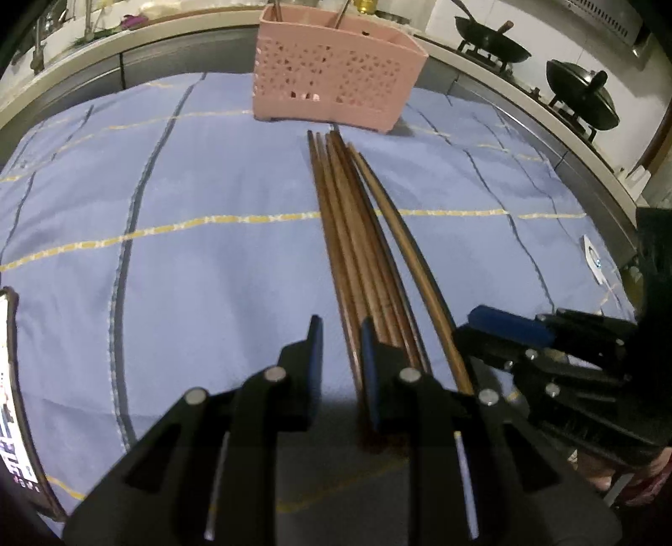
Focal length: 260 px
Input: Hey, which is nearer the camera, the spot at (489, 360) or the chopsticks near (353, 234)? Reply in plain English.
Output: The spot at (489, 360).
Input: Tell me: the spot at (516, 377) or the spot at (255, 250), which is nearer the camera? Reply in plain English.
Output: It looks like the spot at (516, 377) is nearer.
Input: Does the gap between the lens and the spot at (421, 221) exceed 30 centimetres? Answer yes or no.
Output: no
Input: What's the distance from my viewpoint to the blue cloth near (209, 260)? Measure in cm. Reply in plain English.
Output: That's 12.9 centimetres.
Input: The spot at (405, 144) or the spot at (504, 306), farther from camera? Reply in plain English.
Output: The spot at (405, 144), it's more distant.
